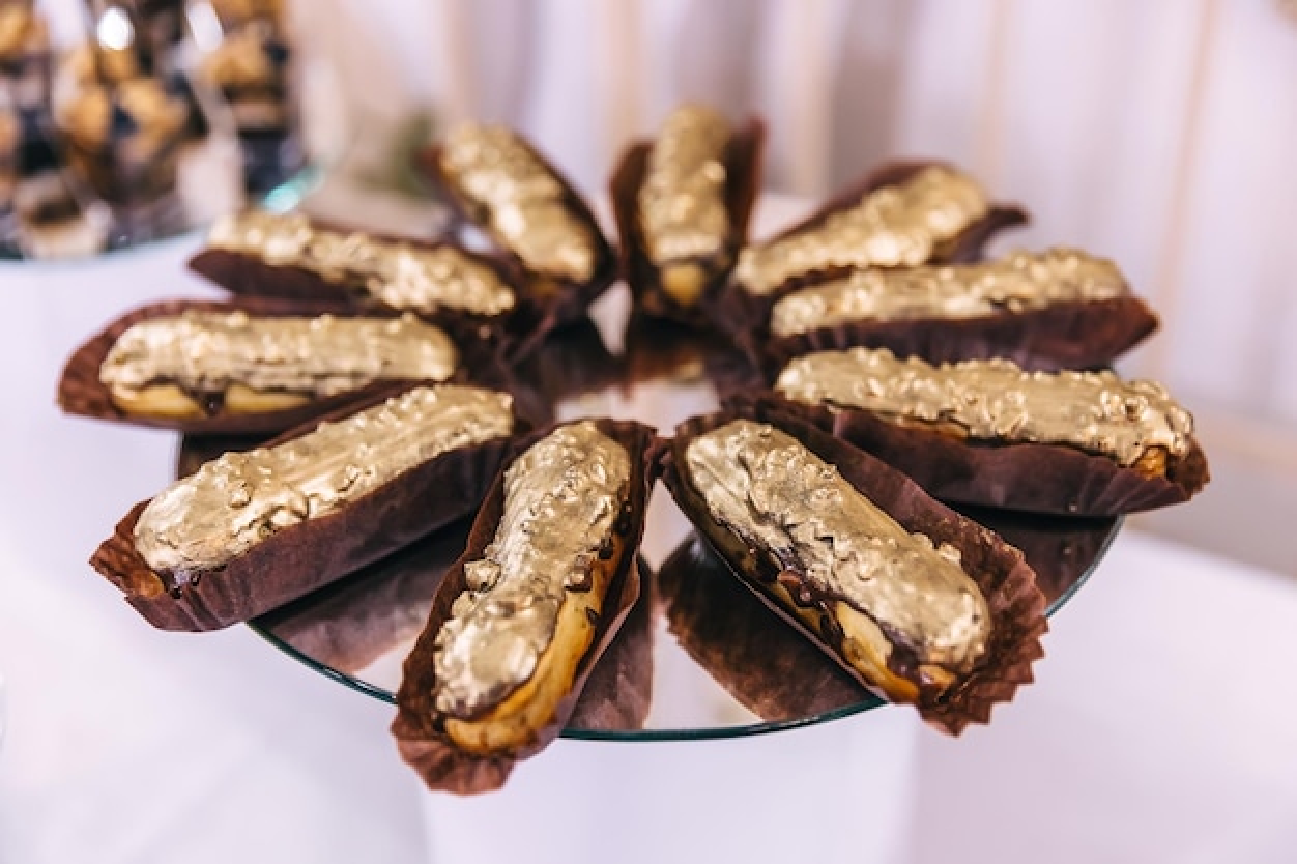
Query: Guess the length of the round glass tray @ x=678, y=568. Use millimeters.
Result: Approximately 247 mm.
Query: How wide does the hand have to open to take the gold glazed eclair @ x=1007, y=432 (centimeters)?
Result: Approximately 3.9 cm.
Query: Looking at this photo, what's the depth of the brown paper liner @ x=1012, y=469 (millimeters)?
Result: Approximately 623 mm.
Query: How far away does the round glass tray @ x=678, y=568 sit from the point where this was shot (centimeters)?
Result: Approximately 62.0 cm.
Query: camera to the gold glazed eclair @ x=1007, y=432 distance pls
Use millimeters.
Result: Approximately 631 mm.
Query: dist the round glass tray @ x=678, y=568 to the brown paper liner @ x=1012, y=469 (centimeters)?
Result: Approximately 9.8 cm.
